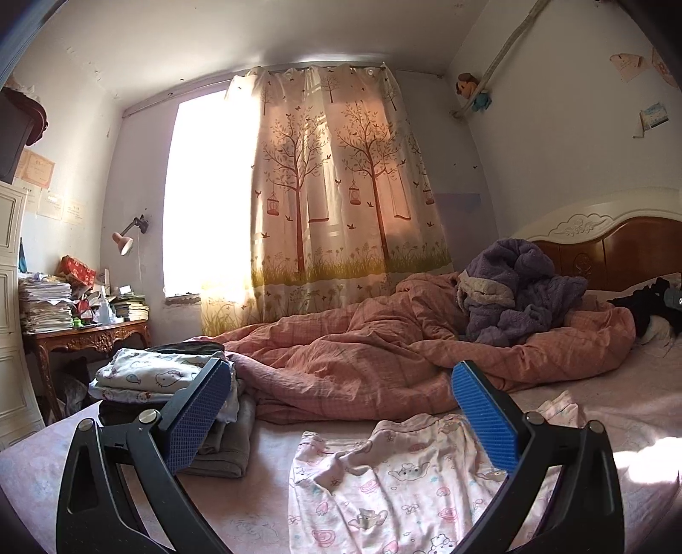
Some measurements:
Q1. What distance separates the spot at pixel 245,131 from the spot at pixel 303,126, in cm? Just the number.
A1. 39.1

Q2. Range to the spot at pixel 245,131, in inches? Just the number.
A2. 56.8

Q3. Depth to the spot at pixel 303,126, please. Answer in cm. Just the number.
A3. 151.0

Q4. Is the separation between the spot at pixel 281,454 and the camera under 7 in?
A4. nope

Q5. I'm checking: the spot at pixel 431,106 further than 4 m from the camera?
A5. nope

